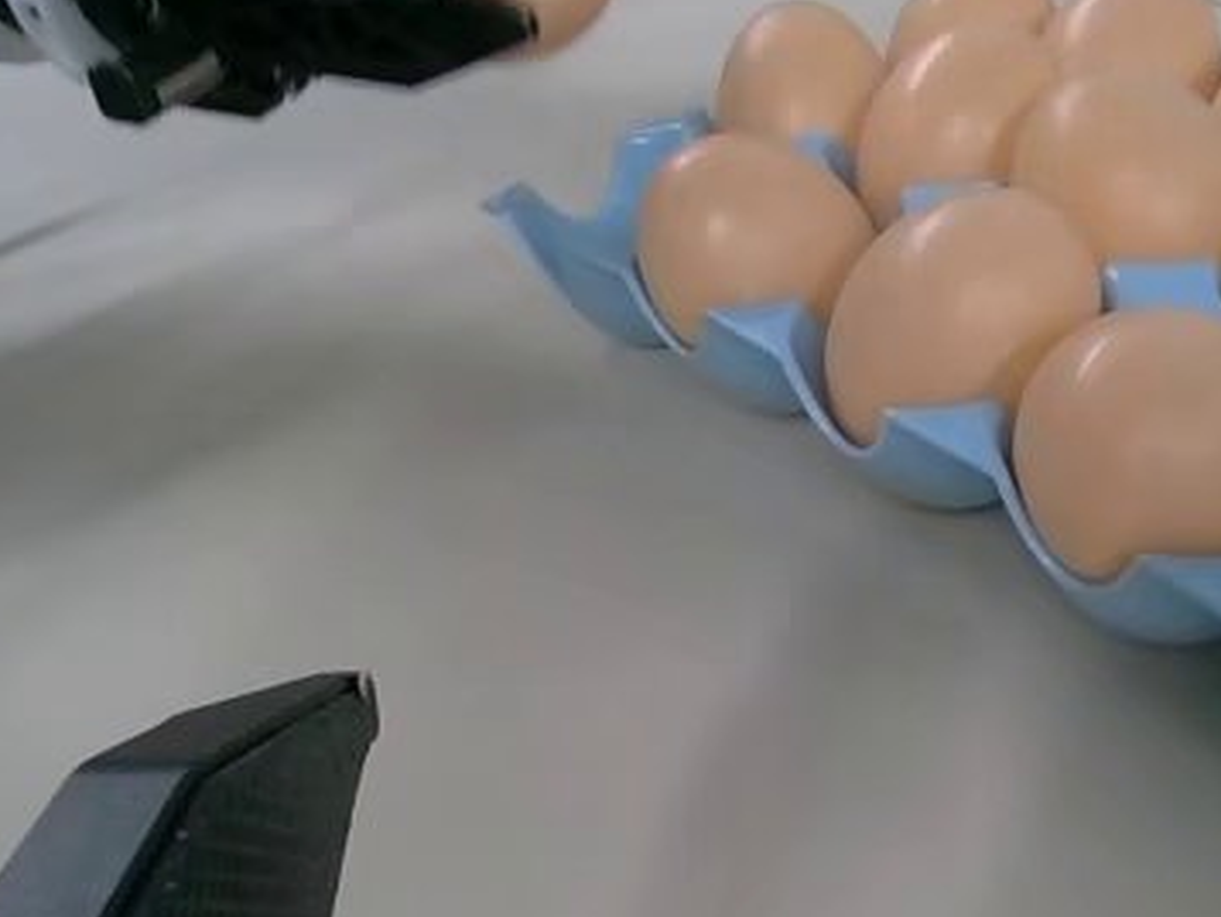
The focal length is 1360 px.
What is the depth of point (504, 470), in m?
0.266
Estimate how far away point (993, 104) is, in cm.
25.6
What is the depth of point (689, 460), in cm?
26.1
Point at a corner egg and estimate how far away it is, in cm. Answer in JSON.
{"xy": [962, 299], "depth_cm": 20.3}
